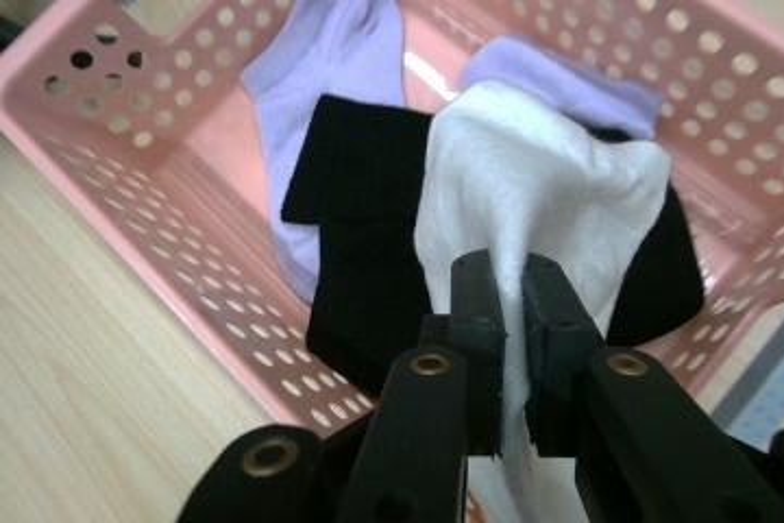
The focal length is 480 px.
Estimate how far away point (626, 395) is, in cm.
6.3
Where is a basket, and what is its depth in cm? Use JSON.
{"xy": [127, 114], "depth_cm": 23.1}
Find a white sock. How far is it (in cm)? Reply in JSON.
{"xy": [549, 192], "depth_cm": 12.0}
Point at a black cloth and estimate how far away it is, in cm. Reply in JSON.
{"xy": [358, 179], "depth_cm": 23.6}
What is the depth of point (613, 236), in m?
0.158
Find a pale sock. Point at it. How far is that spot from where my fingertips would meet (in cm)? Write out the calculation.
Where the fingertips would meet: at (498, 288), depth: about 11.2 cm
Pale sock: at (602, 101), depth: about 21.9 cm
Ahead = object depth - fingertip depth = 21.9 - 11.2 = 10.7 cm
Right of the fingertips: about 5.7 cm
Down from the fingertips: about -8.1 cm
Straight-line distance = sqrt(ahead^2 + right^2 + down^2) = sqrt(10.7^2 + 5.7^2 + (-8.1)^2) = 14.6 cm
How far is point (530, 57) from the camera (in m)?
0.231
